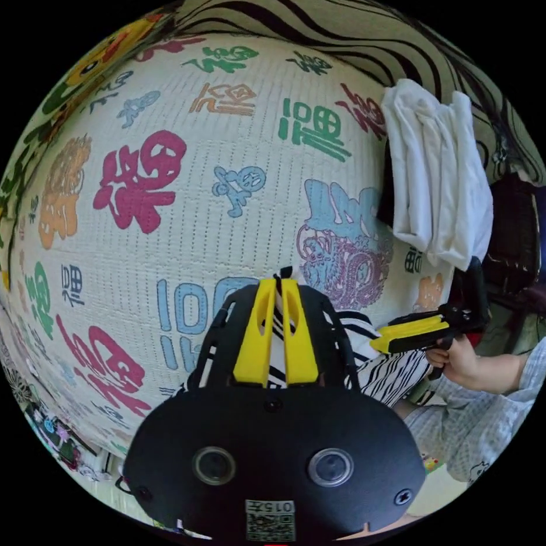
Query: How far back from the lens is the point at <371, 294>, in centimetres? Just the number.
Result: 24.7
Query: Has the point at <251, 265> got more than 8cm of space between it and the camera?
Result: Yes.
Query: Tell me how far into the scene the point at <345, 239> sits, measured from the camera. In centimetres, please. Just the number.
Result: 21.5
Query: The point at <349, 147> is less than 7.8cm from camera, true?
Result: No.
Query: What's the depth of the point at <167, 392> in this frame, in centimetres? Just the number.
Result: 18.9
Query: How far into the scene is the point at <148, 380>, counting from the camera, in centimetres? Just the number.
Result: 17.9
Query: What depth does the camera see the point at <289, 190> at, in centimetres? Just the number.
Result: 18.4
